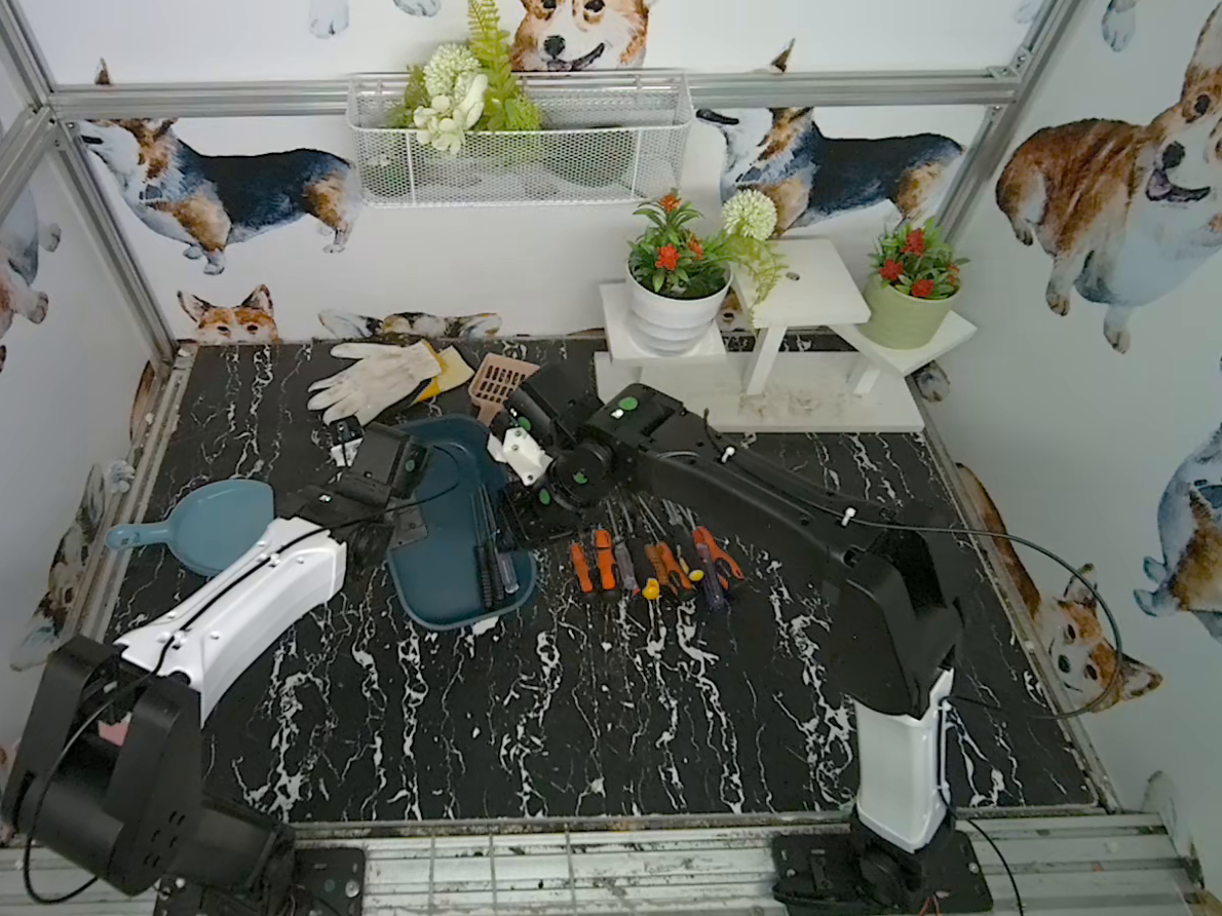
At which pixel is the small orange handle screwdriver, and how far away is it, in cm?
(670, 559), 96.7 cm
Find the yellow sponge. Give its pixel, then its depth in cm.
(454, 368), 119.3 cm
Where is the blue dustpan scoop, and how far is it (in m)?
(199, 527), 1.029 m
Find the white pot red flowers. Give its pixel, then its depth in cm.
(678, 277), 88.9 cm
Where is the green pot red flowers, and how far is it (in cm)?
(910, 291), 93.9 cm
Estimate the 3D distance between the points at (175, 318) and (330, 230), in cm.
31.8
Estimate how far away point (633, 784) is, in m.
0.82
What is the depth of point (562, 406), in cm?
69.1
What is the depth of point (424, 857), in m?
0.78
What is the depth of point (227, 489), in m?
1.04
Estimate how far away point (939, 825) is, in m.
0.65
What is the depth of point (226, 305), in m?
1.21
